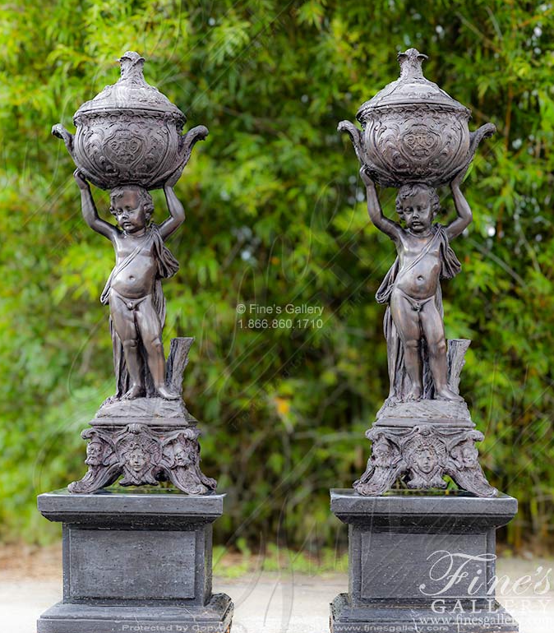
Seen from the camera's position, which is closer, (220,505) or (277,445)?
(220,505)

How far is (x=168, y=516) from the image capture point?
4.33 metres

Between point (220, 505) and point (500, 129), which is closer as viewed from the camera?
point (220, 505)

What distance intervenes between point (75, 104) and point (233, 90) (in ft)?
3.72

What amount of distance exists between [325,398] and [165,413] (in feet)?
9.89

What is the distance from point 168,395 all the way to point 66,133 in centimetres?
141

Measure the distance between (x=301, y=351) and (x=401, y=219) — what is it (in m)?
2.53

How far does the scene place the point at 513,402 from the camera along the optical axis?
6.79m

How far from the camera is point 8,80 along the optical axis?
22.4 ft

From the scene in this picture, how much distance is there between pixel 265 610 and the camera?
573cm

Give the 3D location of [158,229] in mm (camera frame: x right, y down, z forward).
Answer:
(-596, -435, 4696)

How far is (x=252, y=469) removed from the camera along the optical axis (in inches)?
290

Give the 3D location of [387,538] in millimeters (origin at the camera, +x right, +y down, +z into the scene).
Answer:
(517, 1040, 4381)

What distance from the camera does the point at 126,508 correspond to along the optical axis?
4306 millimetres

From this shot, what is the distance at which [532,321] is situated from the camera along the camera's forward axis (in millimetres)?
6631

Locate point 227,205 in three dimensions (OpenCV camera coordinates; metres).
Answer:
(-0.37, -0.83, 6.96)

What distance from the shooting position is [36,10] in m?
6.89

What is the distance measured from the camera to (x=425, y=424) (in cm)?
444

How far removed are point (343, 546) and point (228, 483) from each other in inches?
40.0

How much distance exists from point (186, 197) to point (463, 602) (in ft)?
12.5
